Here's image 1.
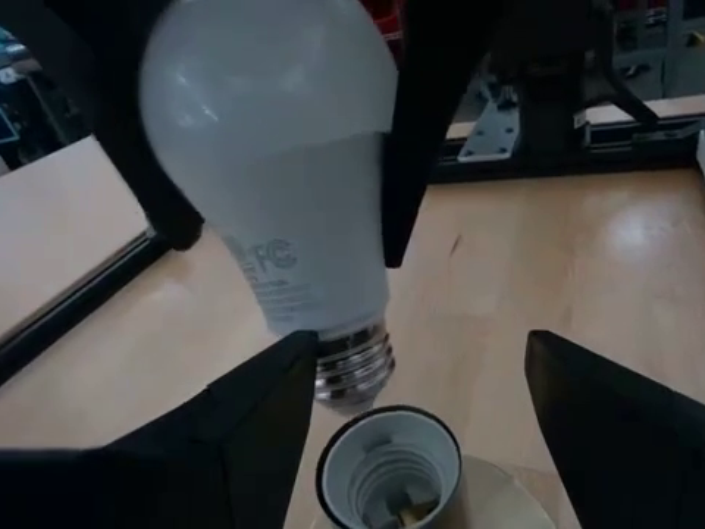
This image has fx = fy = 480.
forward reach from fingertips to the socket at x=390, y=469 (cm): 1.2
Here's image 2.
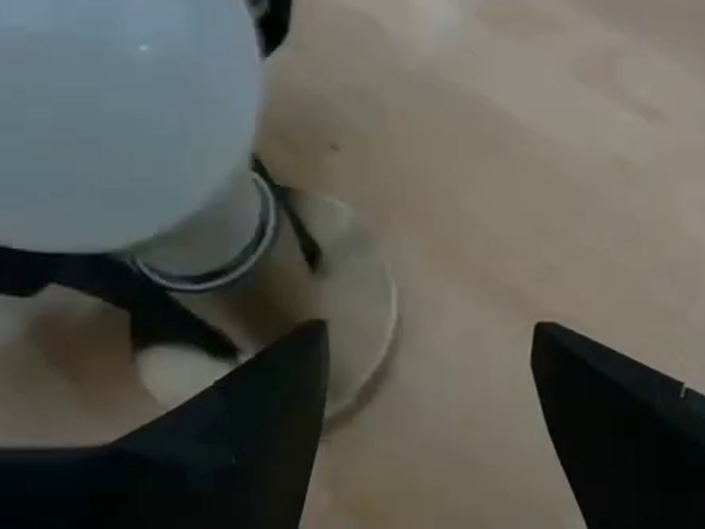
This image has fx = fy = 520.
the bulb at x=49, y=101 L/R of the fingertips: left
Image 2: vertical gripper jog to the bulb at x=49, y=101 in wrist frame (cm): up: 5.0
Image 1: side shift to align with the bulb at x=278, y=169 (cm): left: 2.9
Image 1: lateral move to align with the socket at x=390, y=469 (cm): left: 0.6
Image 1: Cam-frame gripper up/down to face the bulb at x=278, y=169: up
